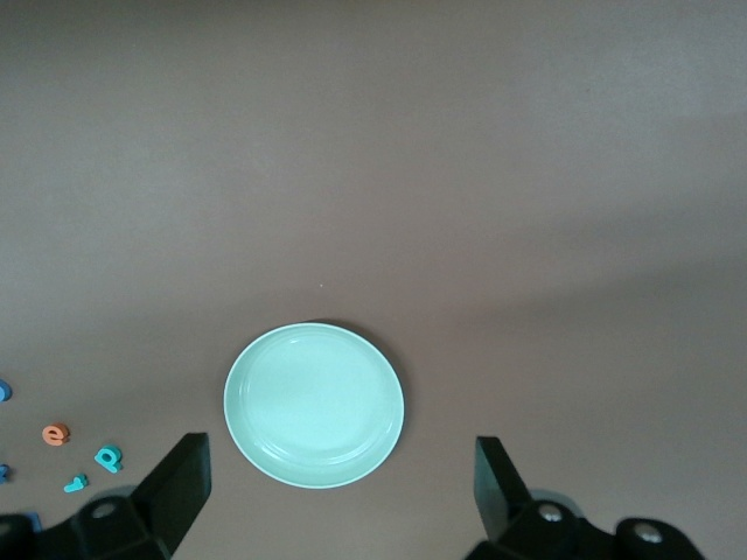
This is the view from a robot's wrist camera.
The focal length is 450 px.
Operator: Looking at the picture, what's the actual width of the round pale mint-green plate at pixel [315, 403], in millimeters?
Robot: 198 millimeters
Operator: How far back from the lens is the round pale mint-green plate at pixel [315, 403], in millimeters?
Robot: 513 millimeters
